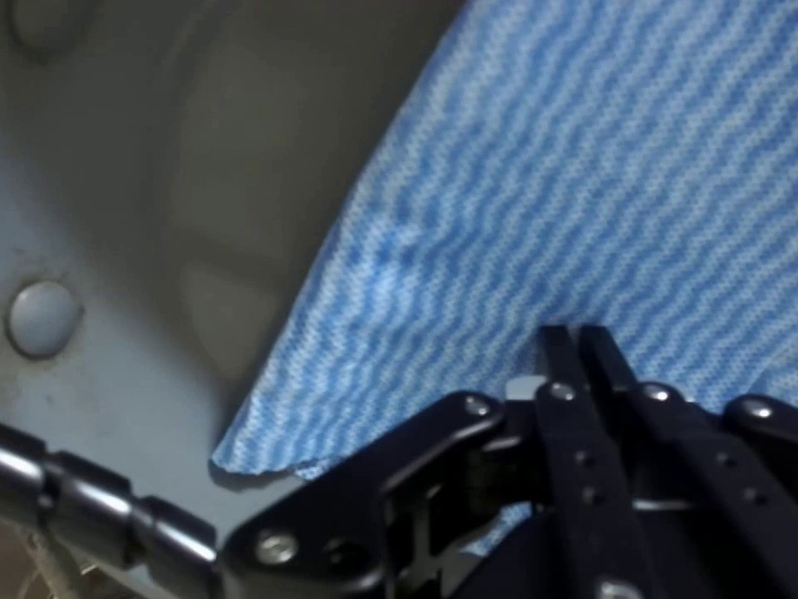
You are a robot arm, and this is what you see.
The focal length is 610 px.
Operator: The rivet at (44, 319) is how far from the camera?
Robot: 120 millimeters.
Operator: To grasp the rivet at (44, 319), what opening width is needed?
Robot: 15 millimeters.
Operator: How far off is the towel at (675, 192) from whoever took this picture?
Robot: 140 millimeters.
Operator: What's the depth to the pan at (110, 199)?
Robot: 128 millimeters.
